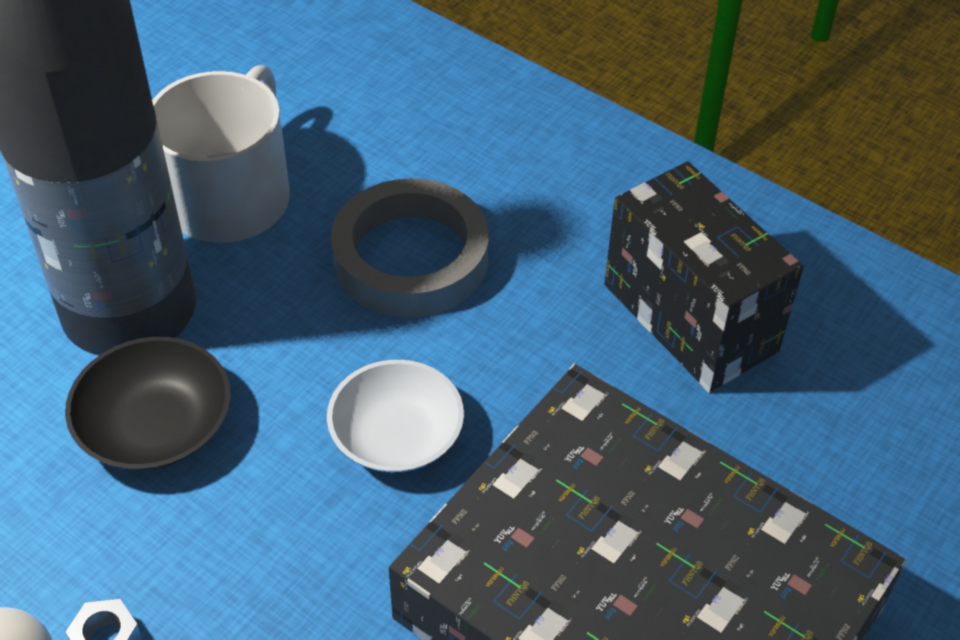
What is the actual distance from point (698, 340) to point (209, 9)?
1.650ft

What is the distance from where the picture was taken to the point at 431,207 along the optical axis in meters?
0.949

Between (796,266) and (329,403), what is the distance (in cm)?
28.9

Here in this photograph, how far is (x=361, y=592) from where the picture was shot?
30.51 inches

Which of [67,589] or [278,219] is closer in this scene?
[67,589]

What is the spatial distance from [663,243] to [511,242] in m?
0.143

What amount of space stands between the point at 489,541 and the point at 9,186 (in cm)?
46.5

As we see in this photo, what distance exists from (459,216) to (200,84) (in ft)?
0.648

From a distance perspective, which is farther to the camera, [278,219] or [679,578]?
[278,219]

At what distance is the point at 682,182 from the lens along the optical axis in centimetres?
86.6

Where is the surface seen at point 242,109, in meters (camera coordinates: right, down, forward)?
(-0.164, -0.145, 0.959)

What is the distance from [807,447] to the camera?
2.759 feet

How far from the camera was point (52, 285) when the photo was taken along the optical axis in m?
0.843

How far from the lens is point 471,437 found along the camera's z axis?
843 millimetres

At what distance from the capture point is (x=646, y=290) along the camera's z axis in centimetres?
87.5

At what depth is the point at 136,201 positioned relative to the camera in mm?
791

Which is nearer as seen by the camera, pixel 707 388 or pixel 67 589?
pixel 67 589

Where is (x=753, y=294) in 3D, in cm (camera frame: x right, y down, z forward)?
(15.9, -1.5, 80.9)

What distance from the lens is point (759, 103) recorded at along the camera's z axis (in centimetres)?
199.4

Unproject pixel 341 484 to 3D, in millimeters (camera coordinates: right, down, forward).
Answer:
(-82, 97, 820)

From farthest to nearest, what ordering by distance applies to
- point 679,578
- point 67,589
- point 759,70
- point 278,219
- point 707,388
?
point 759,70 → point 278,219 → point 707,388 → point 67,589 → point 679,578

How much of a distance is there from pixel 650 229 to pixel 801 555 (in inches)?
8.68

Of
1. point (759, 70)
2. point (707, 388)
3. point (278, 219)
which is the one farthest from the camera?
point (759, 70)
